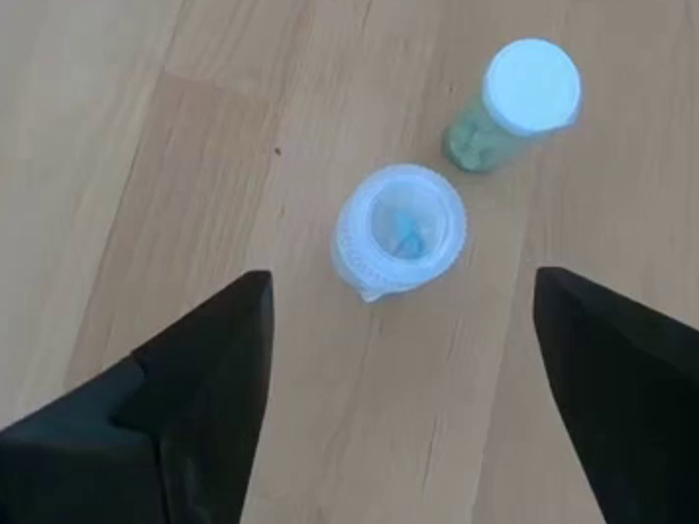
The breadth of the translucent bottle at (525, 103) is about 2 cm.
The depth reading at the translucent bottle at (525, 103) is 17 cm.
